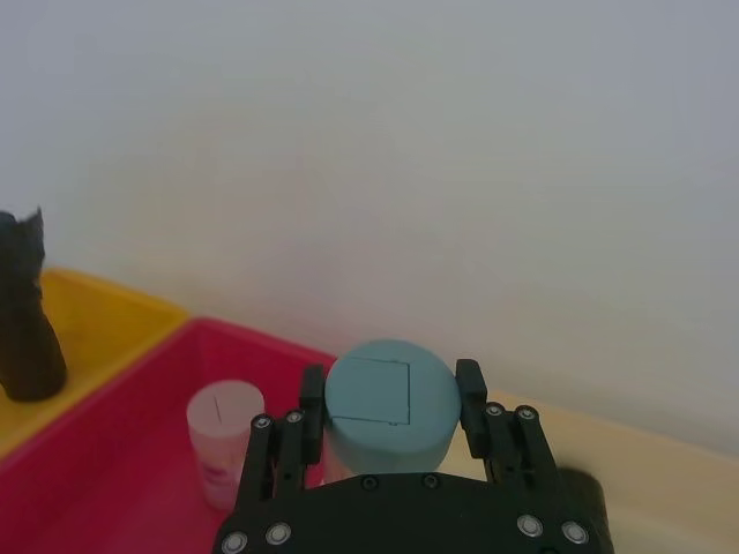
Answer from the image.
Operator: Camera distance of pixel (109,77) in centimeters? Reply in plain English.
Robot: 41.6 cm, roughly.
Operator: Which sits further from the lens, the blue-grey lid seen at (390,398) or pixel (271,165)? Reply in plain English.
Robot: Pixel (271,165) is deeper.
Operator: What depth does the camera see pixel (171,305) at in centimeters? Reply in plain English.
Robot: Estimated at 41.7 cm.
Operator: How long would a straight line from pixel (471,388) to the blue-grey lid seen at (390,398) be in centimeters? Reply in plain English.
Robot: Approximately 2.8 cm.
